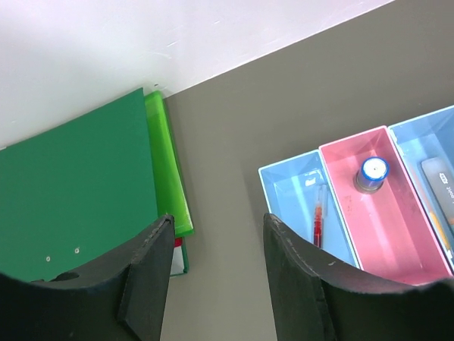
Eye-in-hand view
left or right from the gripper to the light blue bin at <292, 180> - right
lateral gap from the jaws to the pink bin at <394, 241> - right by 0.211 m
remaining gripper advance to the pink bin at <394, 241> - 0.093 m
